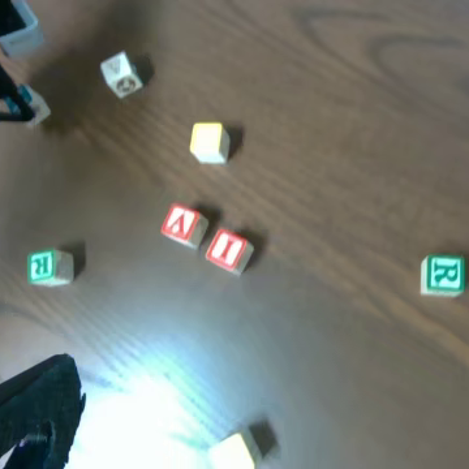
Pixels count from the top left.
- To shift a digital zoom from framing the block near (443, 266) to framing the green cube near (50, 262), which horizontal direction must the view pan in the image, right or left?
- Left
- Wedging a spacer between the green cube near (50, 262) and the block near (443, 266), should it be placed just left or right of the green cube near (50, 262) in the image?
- Right
